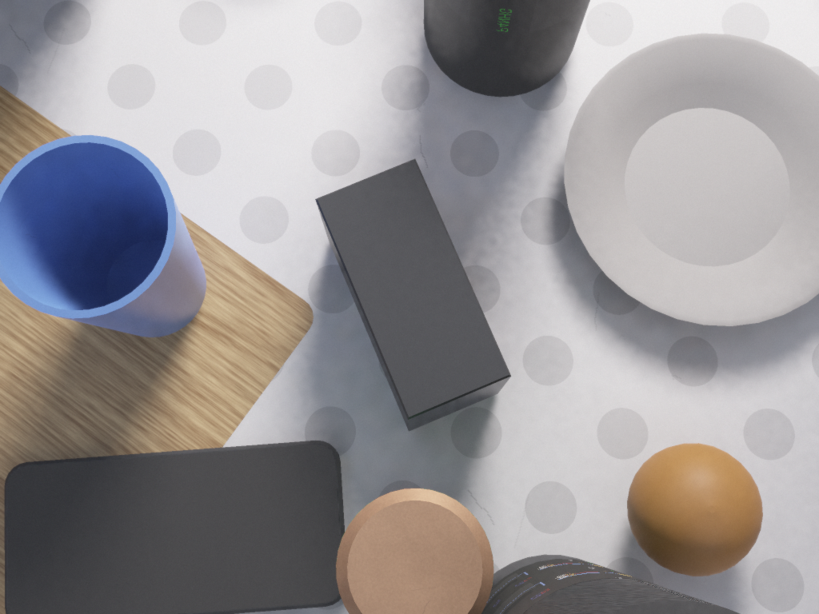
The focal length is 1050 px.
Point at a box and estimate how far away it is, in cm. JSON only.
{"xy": [413, 294], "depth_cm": 42.9}
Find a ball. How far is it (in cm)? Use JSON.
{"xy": [694, 509], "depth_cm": 42.8}
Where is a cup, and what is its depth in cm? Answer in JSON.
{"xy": [98, 238], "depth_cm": 47.6}
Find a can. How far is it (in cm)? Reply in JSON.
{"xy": [414, 557], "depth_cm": 34.9}
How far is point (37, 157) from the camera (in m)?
0.398
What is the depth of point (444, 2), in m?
0.448
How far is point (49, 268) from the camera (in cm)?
43.7
